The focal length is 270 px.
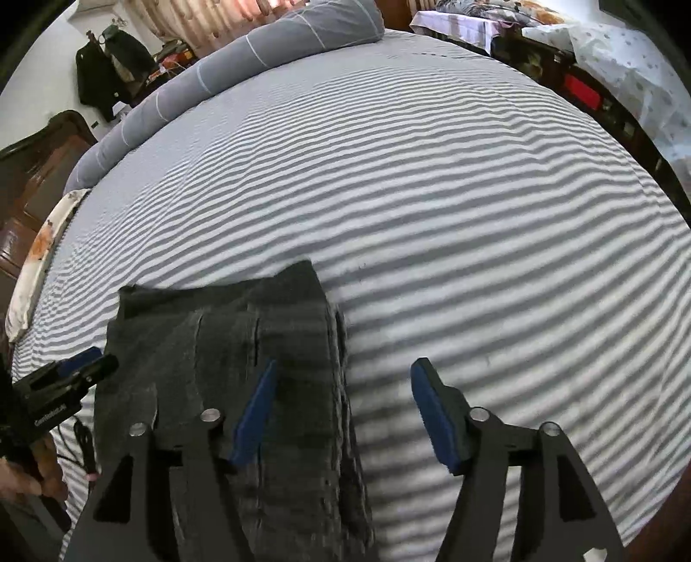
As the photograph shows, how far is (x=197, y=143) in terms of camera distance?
384 millimetres

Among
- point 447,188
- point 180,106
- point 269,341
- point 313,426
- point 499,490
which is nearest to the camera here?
point 499,490

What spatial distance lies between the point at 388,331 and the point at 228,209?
204 mm

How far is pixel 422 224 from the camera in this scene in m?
0.18

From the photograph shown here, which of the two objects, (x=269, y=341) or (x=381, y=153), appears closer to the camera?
(x=269, y=341)

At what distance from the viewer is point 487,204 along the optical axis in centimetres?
17.7

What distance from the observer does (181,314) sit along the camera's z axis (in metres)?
0.18

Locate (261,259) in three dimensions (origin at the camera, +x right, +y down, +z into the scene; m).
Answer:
(-0.065, -0.026, 0.201)

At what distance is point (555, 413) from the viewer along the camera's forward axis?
0.349 ft

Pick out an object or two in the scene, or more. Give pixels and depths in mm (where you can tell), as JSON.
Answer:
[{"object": "long bolster", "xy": [242, 56]}, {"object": "bed", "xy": [432, 195], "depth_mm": 193}, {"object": "folded pants", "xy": [225, 346]}]

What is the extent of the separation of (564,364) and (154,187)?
0.56m

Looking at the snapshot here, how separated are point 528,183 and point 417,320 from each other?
16.8 cm

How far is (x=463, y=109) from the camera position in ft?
0.82

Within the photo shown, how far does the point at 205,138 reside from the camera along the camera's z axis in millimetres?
380

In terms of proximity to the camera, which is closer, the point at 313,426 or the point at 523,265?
the point at 313,426

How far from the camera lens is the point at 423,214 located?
186 millimetres

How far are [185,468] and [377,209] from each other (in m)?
0.20

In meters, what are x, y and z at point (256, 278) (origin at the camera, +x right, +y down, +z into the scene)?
(-0.064, -0.011, 0.190)
